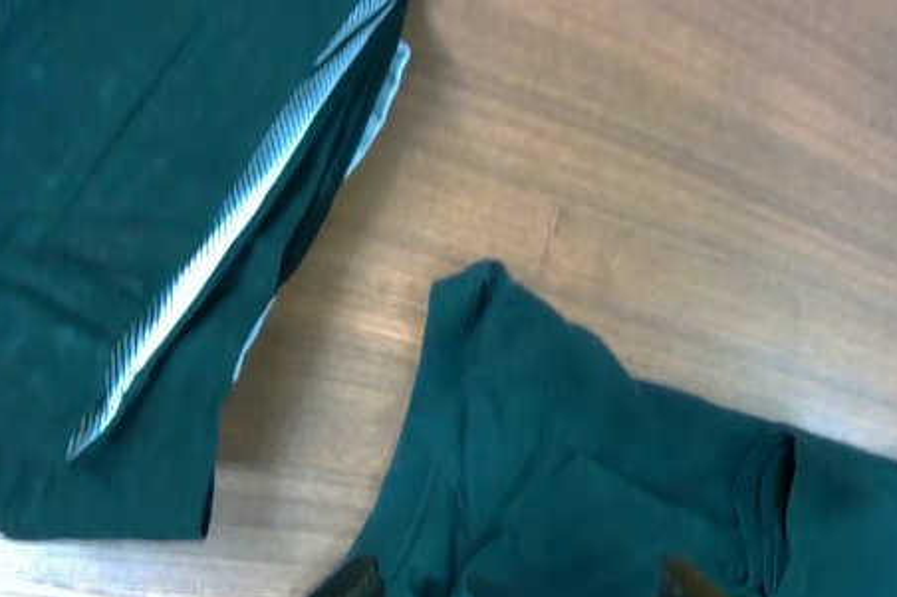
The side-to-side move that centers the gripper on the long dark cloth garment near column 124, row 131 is 124mm to the left.
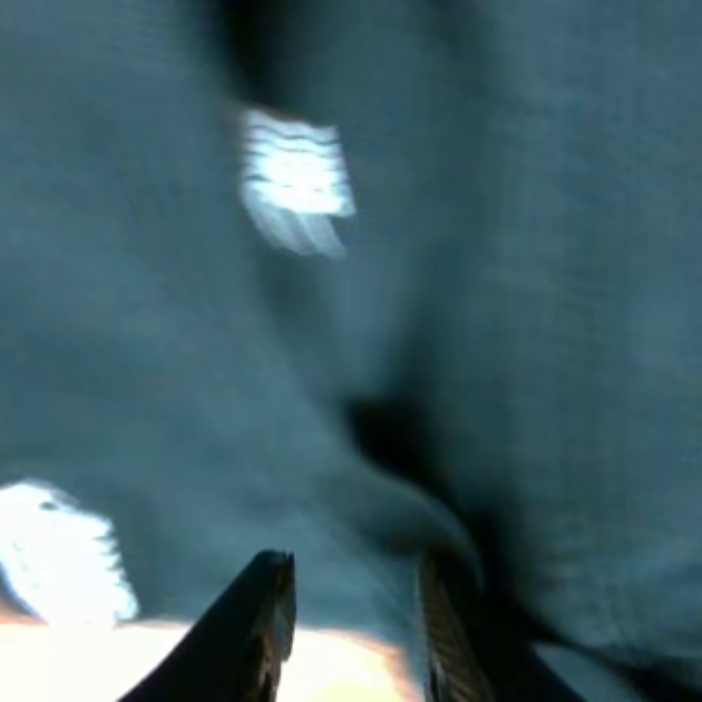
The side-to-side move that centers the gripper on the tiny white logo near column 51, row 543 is 88mm to the left.
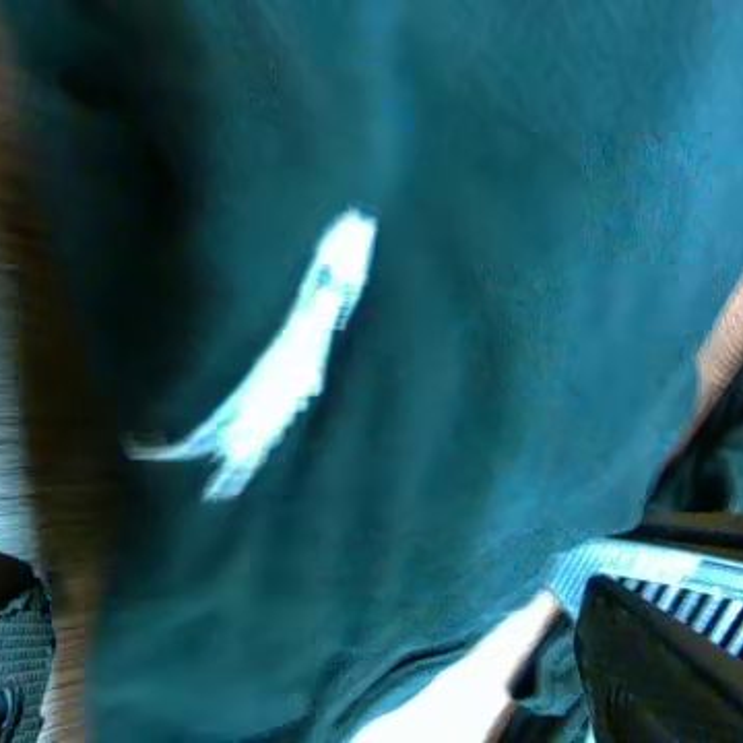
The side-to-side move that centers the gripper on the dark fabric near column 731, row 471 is 252mm to the right.
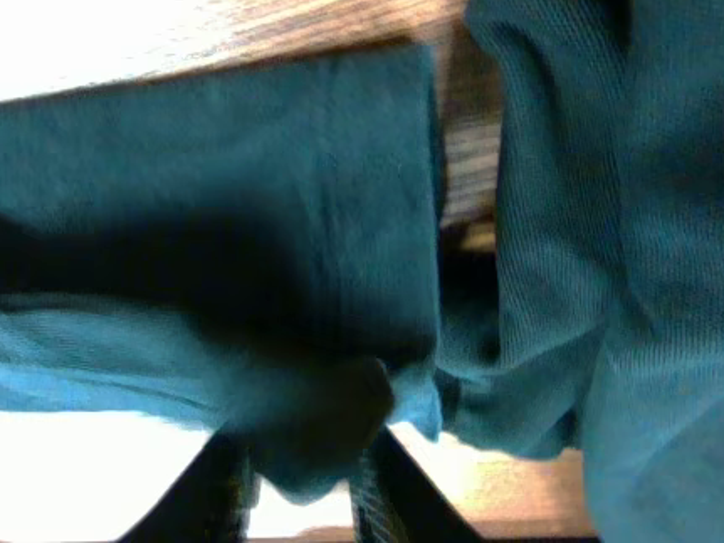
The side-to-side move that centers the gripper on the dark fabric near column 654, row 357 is 77mm to the right.
